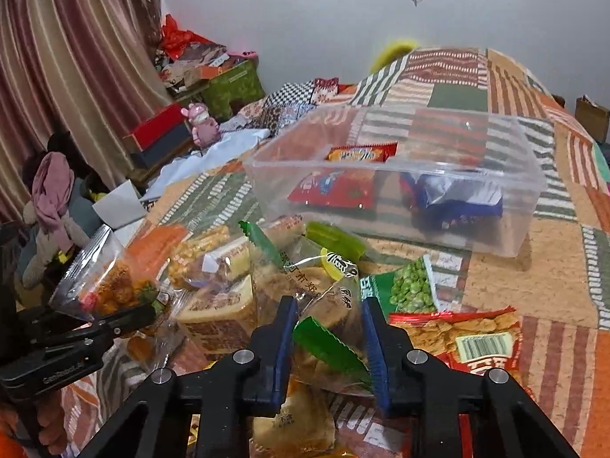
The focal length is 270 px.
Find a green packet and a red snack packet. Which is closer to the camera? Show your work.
Green packet: pixel (406, 290), depth: about 17.2 cm
Red snack packet: pixel (377, 152), depth: about 30.0 cm
Depths: 17.2 < 30.0
Closer to the camera: green packet
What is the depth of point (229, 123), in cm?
103.7
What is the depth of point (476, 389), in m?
0.063
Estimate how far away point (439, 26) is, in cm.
102.8
